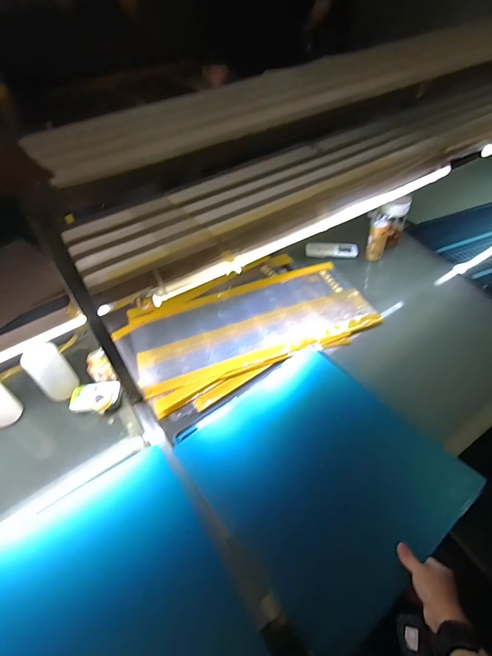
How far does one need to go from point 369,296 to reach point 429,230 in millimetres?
311

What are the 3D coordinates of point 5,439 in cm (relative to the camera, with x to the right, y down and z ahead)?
(-53.1, 24.6, 80.2)

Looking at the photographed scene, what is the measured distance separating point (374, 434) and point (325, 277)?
46.9 cm

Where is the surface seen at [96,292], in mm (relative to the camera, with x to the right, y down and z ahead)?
(-265, -63, 647)

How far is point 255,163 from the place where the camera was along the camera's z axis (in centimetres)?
99.4

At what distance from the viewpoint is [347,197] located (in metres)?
0.854

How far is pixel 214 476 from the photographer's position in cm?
87.4

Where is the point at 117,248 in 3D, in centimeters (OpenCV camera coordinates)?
(-25.8, -16.0, 72.8)

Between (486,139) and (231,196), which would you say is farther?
(486,139)

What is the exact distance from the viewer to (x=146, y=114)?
733mm

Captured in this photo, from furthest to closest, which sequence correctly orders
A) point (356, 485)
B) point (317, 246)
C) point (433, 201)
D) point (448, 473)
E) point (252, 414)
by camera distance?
point (433, 201)
point (317, 246)
point (252, 414)
point (356, 485)
point (448, 473)

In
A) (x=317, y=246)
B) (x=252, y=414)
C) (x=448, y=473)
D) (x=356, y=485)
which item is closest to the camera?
(x=448, y=473)

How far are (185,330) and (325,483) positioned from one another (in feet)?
1.737

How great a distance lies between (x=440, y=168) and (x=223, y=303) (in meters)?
0.685

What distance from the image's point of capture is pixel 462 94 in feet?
3.778

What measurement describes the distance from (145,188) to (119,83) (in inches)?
60.65

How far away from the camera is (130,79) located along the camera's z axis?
2.064 meters

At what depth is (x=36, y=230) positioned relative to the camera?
538 millimetres

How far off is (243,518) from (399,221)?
0.966m

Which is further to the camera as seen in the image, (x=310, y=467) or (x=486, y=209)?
(x=486, y=209)

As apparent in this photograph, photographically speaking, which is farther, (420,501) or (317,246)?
(317,246)

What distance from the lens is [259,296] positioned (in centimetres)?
106.9

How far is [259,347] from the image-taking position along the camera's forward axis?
0.926m
